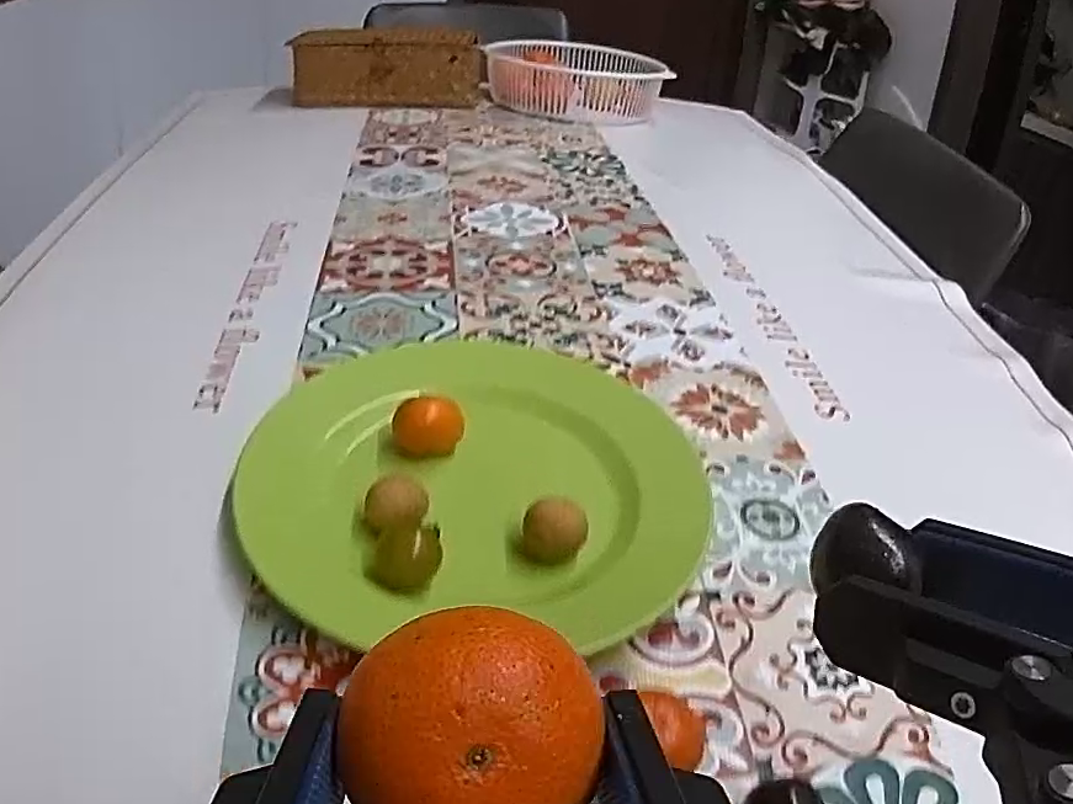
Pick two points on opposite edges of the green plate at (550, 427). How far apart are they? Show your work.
Real size ≈ 21.8 cm
Opposite edges: (232, 492), (708, 498)
Apparent size = √((708 − 232)² + (498 − 492)²) = 476 px
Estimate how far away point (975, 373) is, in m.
0.497
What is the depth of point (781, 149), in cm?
90.3
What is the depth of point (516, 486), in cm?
36.3
